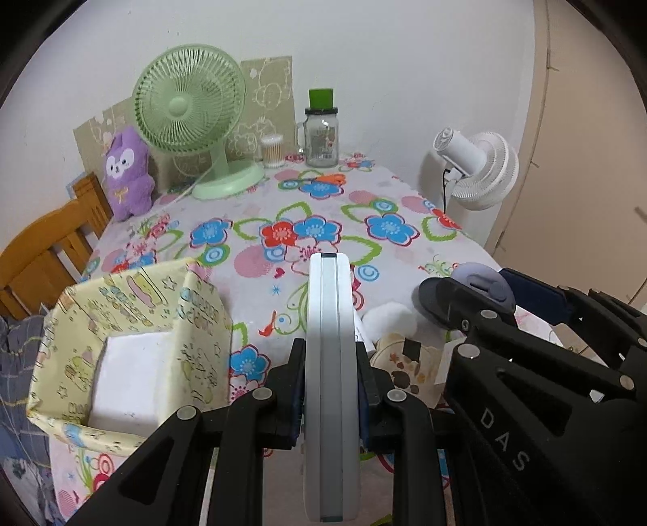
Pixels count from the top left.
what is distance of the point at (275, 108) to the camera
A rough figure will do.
approximately 506 mm
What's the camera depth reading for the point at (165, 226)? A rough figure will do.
approximately 404 mm
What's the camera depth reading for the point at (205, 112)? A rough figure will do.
approximately 299 mm
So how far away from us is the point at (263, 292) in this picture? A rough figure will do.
approximately 287 mm
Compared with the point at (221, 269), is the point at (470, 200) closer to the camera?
no
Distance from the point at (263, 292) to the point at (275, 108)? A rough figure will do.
approximately 504 mm
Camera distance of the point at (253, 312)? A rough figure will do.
approximately 267 mm
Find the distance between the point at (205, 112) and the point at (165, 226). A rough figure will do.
approximately 229 mm
